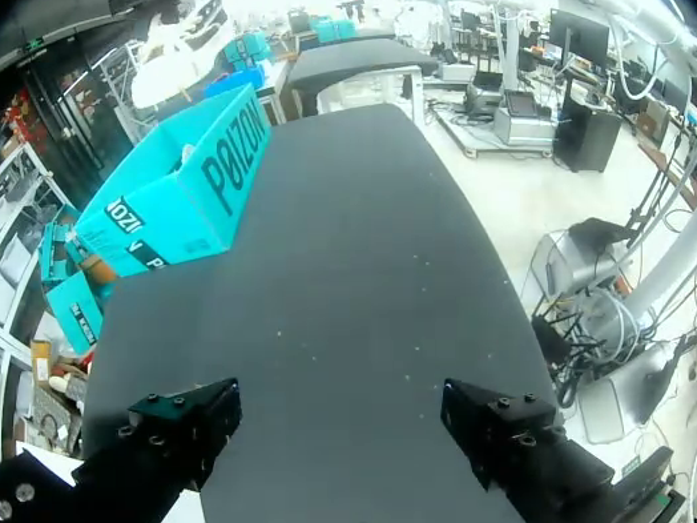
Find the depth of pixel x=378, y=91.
around 246.6 cm
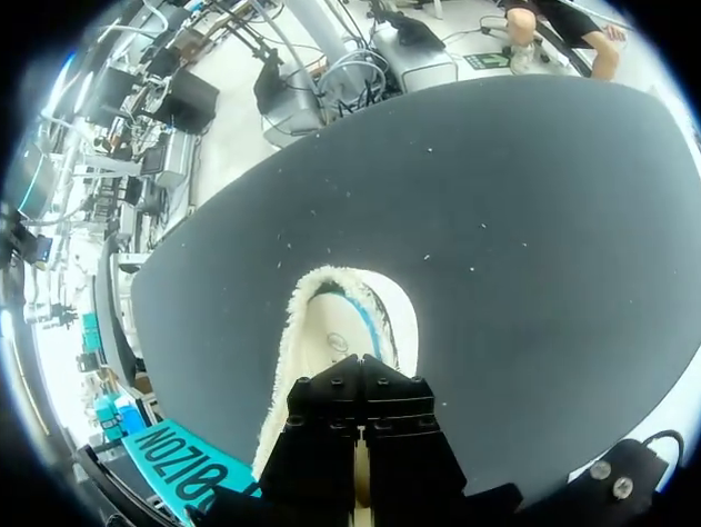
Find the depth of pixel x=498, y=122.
around 13.1 cm
